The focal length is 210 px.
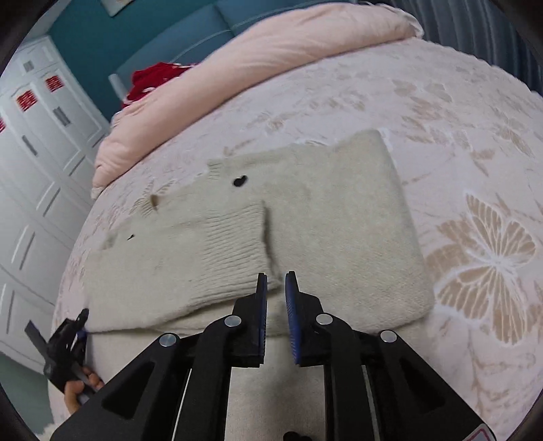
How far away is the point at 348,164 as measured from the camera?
0.595 feet

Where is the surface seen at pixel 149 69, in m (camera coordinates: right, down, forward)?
(-0.675, -0.873, 0.756)

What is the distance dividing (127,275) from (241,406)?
8.19 inches

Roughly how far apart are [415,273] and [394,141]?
187 mm

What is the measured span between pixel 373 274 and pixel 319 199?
0.283 ft

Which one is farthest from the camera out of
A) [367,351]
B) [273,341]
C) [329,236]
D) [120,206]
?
[120,206]

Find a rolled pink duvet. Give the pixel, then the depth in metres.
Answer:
[271, 51], 0.551 metres

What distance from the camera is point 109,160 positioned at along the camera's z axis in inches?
25.73

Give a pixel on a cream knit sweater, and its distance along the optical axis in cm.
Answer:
(339,217), 15.8 cm

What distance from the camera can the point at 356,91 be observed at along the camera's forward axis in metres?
0.329

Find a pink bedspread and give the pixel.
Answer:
(475, 169)

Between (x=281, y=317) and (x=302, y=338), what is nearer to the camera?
(x=302, y=338)

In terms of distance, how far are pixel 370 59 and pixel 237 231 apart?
2.274 ft

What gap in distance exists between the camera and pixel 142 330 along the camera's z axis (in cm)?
18.4

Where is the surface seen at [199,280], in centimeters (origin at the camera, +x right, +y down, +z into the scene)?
(-6.1, 4.3, 16.5)

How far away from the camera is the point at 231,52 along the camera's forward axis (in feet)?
2.002

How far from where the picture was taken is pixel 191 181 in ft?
1.134

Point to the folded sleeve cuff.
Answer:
[234,237]

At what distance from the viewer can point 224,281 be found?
15.4 centimetres

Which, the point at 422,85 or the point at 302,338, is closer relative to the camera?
the point at 302,338

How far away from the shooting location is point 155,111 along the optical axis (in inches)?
22.72
